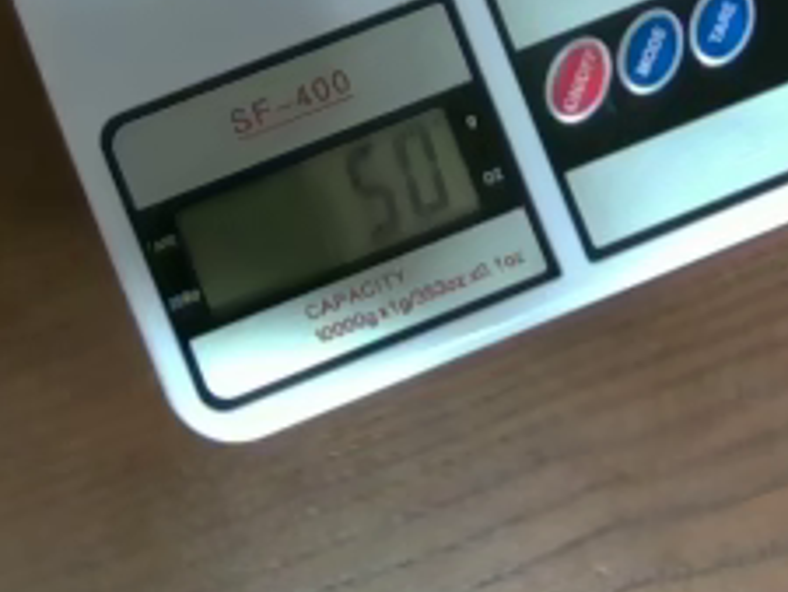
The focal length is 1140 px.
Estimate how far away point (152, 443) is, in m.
0.214
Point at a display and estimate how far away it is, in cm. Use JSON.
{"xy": [376, 190], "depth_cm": 20.4}
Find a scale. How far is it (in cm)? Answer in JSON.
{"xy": [471, 33], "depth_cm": 20.6}
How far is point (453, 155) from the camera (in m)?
0.206
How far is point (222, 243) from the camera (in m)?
0.202
